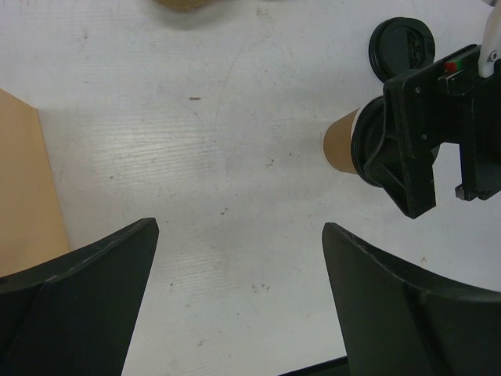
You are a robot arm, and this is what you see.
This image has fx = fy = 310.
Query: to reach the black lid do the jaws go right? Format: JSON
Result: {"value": true}
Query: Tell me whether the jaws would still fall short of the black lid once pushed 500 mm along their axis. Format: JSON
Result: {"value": false}
